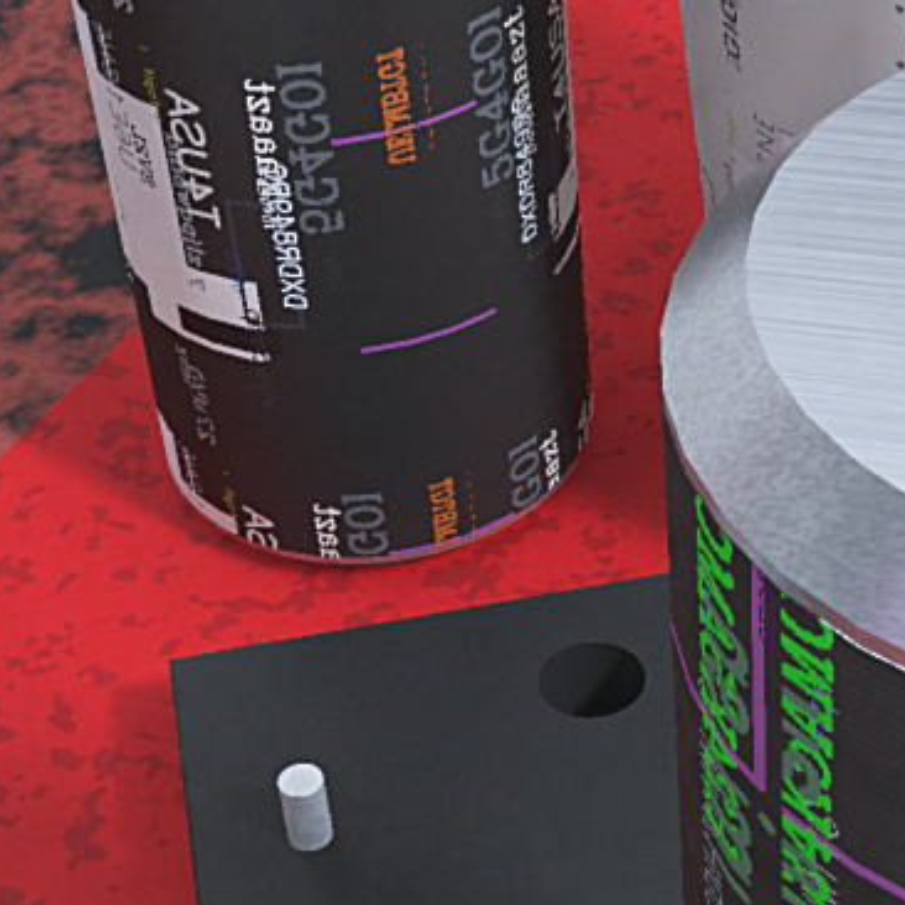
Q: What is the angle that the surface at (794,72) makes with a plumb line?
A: 4°
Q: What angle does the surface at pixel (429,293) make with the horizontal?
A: 90°
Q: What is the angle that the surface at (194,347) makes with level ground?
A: 90°
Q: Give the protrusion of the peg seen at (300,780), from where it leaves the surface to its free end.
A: 8 mm
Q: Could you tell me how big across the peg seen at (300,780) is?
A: 4 mm
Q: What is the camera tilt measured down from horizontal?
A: 39°
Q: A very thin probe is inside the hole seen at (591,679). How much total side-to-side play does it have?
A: 12 mm
